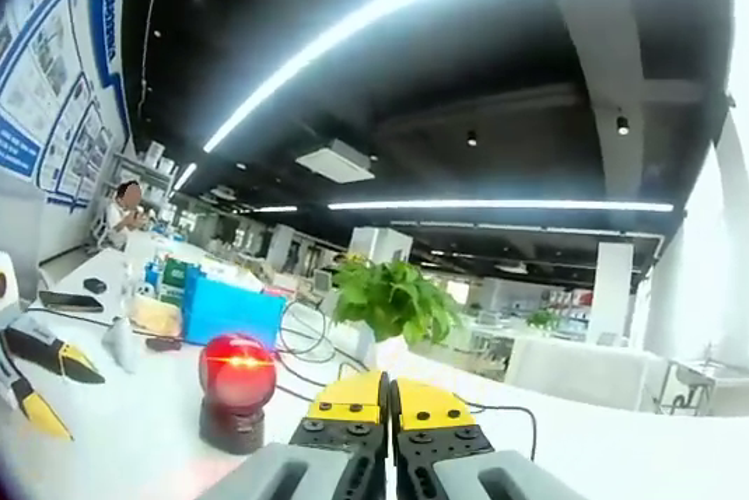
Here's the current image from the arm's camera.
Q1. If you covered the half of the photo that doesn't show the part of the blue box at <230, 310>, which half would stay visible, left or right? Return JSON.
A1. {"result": "left"}

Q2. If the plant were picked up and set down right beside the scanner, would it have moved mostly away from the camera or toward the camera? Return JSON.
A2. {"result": "toward the camera"}

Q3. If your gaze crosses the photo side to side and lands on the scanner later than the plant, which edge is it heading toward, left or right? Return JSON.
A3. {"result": "left"}

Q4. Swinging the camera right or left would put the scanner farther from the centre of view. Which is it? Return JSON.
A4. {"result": "right"}

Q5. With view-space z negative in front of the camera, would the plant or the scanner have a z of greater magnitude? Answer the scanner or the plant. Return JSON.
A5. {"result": "the plant"}

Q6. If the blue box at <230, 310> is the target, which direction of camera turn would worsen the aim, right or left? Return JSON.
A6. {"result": "right"}

